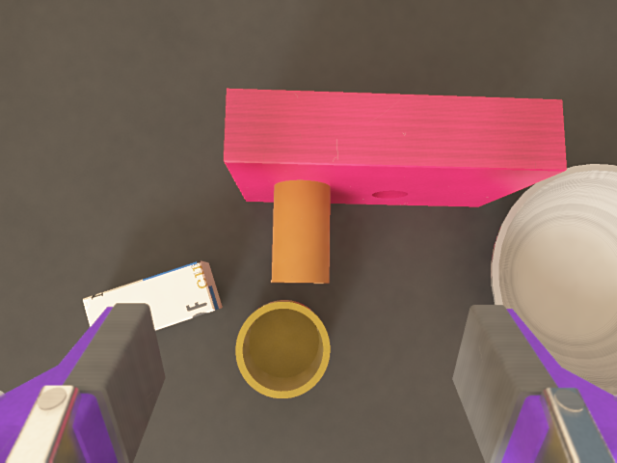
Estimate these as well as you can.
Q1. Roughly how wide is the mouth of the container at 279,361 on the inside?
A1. 3.4 cm.

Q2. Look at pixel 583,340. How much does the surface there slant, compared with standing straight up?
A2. 63 deg.

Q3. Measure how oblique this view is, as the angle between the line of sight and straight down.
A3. 8 deg.

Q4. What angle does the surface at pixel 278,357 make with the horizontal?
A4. 0 deg.

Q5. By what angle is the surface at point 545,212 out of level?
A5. 40 deg.

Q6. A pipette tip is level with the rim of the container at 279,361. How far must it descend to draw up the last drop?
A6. 2.4 cm.

